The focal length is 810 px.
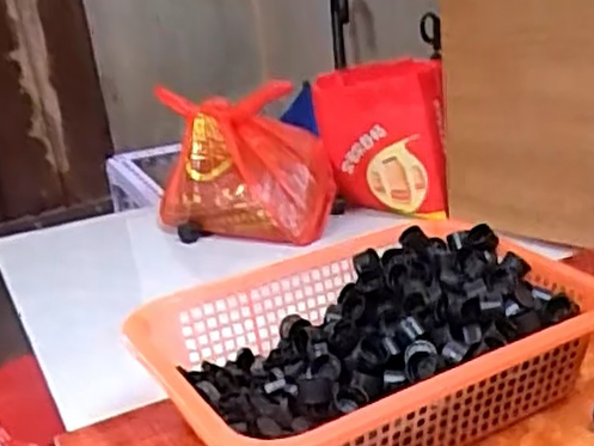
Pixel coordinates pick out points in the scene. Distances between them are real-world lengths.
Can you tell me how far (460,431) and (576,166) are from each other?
46.7 centimetres

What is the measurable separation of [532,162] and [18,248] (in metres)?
0.681

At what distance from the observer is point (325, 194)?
3.609 feet

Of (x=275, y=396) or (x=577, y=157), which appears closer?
(x=275, y=396)

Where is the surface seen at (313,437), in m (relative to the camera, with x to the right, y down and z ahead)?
(0.010, 0.127, 0.477)

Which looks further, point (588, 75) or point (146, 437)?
point (588, 75)

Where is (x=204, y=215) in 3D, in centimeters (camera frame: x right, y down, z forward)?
(-11.5, -0.7, 107.5)

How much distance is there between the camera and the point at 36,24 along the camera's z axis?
1.831 m

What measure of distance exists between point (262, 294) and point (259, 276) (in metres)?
0.022

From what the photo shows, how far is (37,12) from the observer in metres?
1.835

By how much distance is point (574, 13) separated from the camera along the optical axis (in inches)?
34.13

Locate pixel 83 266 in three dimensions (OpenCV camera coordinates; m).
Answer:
(-0.265, 0.057, 1.071)

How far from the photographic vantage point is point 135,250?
1.146 m

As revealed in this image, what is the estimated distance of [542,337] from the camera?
0.566 meters

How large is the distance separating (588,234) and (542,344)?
16.92 inches

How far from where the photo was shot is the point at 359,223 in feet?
3.705

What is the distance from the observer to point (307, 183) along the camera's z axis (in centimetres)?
104.9

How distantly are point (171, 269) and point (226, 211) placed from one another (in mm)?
122

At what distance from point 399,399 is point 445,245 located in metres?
0.273

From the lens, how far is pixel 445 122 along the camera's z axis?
1064 millimetres
